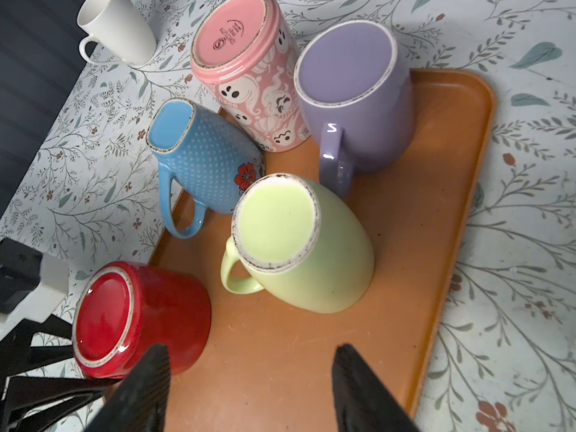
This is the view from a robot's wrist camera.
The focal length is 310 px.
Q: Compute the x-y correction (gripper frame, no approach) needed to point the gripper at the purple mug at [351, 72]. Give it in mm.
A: right: 73; up: 55
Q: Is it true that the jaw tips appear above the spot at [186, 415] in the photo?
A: yes
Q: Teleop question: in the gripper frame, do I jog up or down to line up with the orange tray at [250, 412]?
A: down
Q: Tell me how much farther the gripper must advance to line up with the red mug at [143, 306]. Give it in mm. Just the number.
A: 108
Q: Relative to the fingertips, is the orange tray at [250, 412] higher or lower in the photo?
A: lower
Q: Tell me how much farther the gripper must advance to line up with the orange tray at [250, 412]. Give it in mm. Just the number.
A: 82
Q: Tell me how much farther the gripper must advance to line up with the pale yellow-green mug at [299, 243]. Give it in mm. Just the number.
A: 77
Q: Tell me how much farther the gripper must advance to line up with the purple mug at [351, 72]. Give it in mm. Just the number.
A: 165
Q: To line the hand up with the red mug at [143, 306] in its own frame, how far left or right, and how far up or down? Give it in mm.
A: left: 79; down: 95
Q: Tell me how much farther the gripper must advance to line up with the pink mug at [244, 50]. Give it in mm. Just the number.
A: 184
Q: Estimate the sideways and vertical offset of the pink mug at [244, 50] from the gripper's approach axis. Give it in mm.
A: left: 2; up: 66
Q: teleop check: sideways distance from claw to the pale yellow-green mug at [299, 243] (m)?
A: right: 0.028
